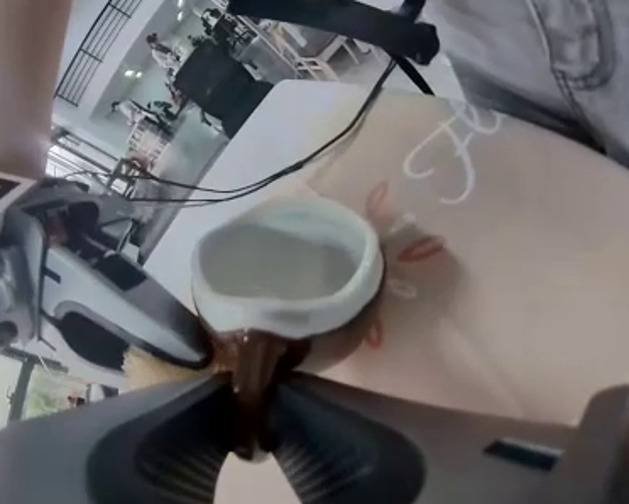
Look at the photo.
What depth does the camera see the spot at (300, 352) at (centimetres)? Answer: Around 10.5 centimetres.
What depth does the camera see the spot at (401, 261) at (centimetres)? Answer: Around 16.7 centimetres.
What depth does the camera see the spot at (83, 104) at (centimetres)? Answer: Around 318.8 centimetres.
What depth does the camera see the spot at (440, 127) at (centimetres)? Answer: Around 18.4 centimetres.
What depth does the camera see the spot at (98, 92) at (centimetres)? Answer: Around 322.9 centimetres.
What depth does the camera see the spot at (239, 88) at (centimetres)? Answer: Around 154.6 centimetres.
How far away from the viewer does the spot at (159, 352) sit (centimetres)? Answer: Looks like 10.5 centimetres.
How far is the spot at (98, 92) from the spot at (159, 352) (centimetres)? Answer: It's about 590.7 centimetres.
